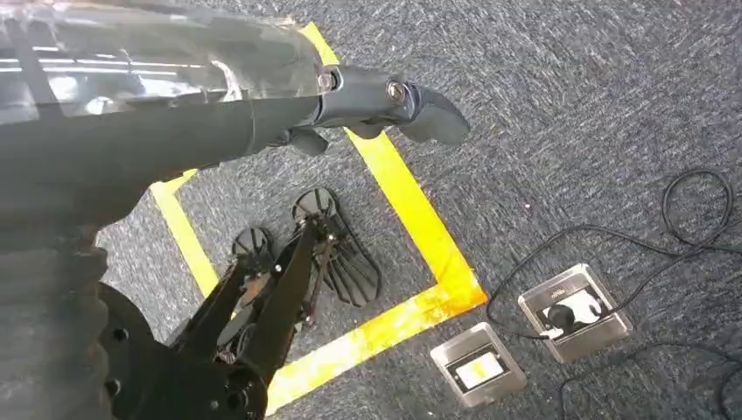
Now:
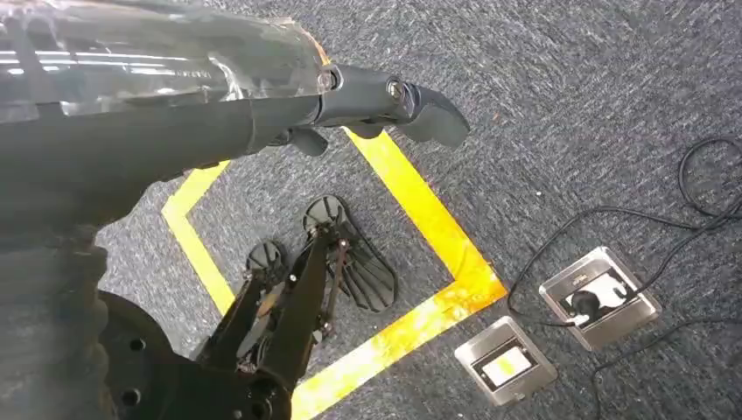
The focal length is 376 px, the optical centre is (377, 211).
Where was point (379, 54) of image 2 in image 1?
[383, 51]
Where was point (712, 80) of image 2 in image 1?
[705, 113]
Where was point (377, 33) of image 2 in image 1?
[383, 30]
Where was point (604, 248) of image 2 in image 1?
[584, 266]
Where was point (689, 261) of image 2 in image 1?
[664, 285]
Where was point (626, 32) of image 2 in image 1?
[629, 56]
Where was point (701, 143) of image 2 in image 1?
[687, 173]
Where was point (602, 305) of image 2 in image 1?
[577, 320]
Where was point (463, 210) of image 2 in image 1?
[452, 215]
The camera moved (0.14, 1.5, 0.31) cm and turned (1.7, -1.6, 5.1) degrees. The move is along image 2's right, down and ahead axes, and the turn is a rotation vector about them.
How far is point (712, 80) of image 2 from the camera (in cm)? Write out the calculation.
In image 1: (705, 113)
Lens distortion: small
With the camera's turn undone = (705, 113) rotated by (-1.7, 1.6, -5.1) degrees = (711, 93)
Shift in y = 93 - 80 = 13 px
Pixels from centre = 93 - 211 = -118 px
Depth = (focal length * move down - pixels from centre * move ahead) / shift = (376 * 1.5 - (-118) * 0.31) / 13 = (564 - (-36.58)) / 13 = 600.58 / 13 = 46.2 cm
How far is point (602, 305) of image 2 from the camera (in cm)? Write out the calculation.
In image 1: (577, 320)
Lens distortion: small
With the camera's turn undone = (577, 320) rotated by (-1.7, 1.6, -5.1) degrees = (602, 315)
Shift in y = 315 - 305 = 10 px
Pixels from centre = 315 - 211 = 104 px
Depth = (focal length * move down - pixels from centre * move ahead) / shift = (376 * 1.5 - 104 * 0.31) / 10 = (564 - 32.24) / 10 = 531.76 / 10 = 53.2 cm
